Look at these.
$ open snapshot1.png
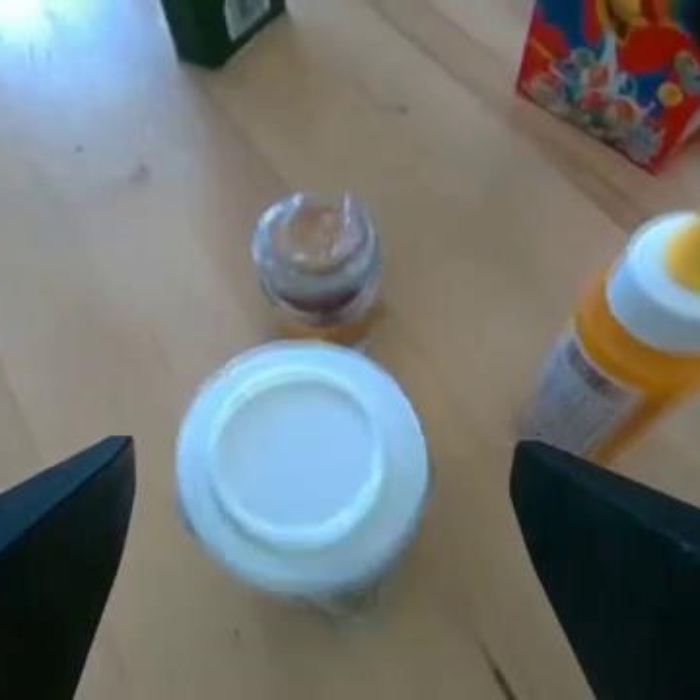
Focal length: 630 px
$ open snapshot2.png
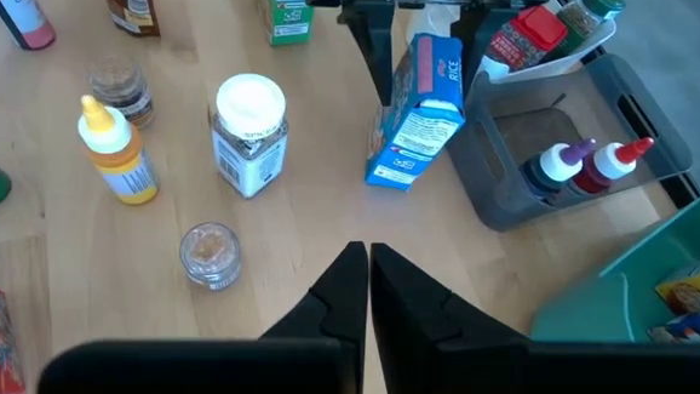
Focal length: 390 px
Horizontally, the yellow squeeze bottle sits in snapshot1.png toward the right.
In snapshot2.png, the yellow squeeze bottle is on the left.
